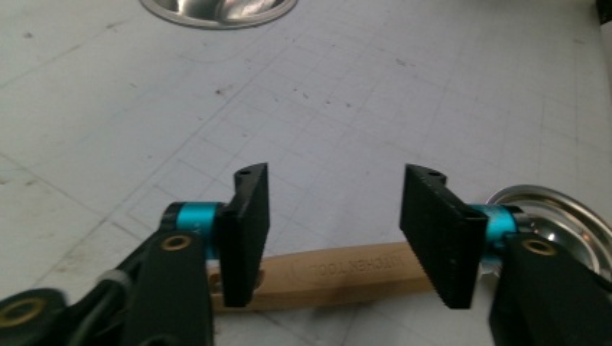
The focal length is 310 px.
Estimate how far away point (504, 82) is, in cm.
25.7
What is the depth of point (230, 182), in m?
0.173
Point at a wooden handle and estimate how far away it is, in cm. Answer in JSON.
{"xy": [342, 276], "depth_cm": 13.2}
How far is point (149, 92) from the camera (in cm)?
20.9
